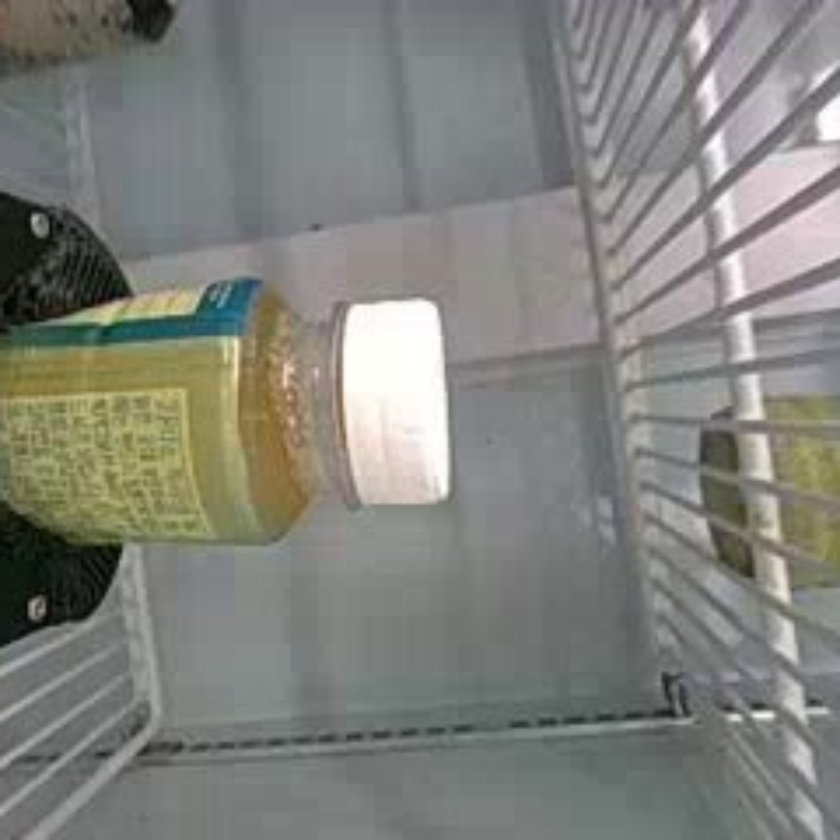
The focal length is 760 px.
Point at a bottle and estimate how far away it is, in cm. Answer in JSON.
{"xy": [155, 418], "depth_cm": 13.9}
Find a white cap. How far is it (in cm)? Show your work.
Pixel: (393, 376)
Opposite edges: (388, 302), (401, 501)
Span in pixels = √((401 - 388)² + (501 - 302)²) = 199 px
Real span ≈ 3.9 cm
Depth = focal length · real span / span in pixels = 760 · 3.9 / 199 = 14.9 cm
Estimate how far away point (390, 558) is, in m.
0.429
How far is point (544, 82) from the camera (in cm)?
41.2
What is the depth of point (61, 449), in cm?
14.2
